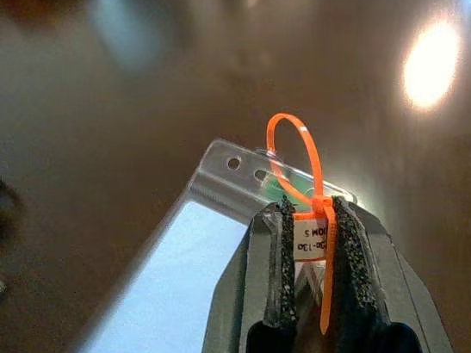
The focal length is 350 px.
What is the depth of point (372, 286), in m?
0.071
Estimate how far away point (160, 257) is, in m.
0.131
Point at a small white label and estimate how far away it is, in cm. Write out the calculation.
Location: (311, 231)
Edges: (310, 219), (310, 260)
Span in the image = 260 - 219 = 41 px
Real span ≈ 1.2 cm
Depth = focal length × real span / span in the image = 350 × 1.2 / 41 = 10.2 cm
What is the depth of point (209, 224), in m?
0.140
